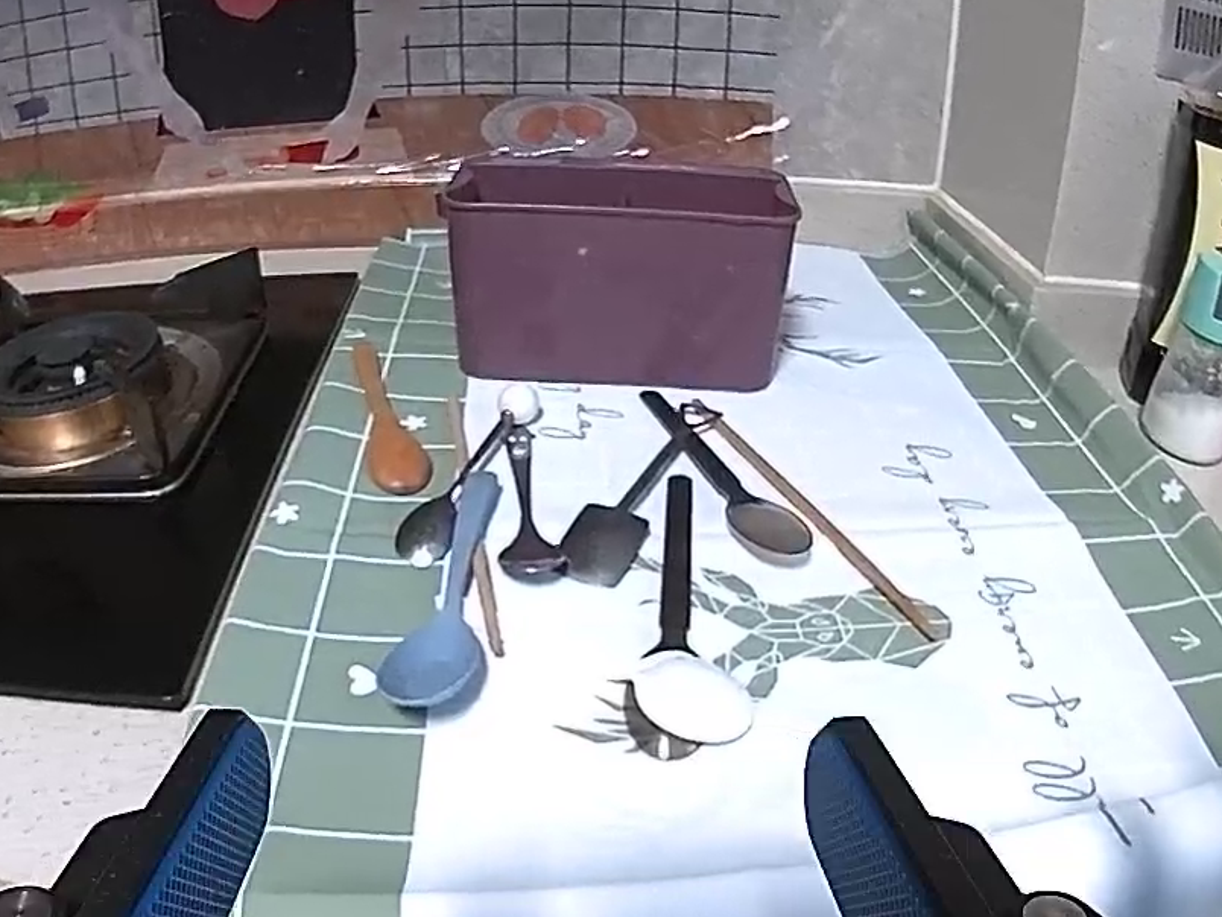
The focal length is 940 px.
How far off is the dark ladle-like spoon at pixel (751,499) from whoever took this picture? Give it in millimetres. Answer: 426 millimetres
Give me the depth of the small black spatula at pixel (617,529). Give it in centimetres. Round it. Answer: 40 centimetres
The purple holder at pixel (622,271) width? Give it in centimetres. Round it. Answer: 18 centimetres
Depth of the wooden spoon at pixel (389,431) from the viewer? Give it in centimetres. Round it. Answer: 47 centimetres
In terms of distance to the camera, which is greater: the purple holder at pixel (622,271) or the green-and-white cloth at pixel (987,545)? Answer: the purple holder
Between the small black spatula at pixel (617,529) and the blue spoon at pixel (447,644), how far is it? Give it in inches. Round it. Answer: 4 inches
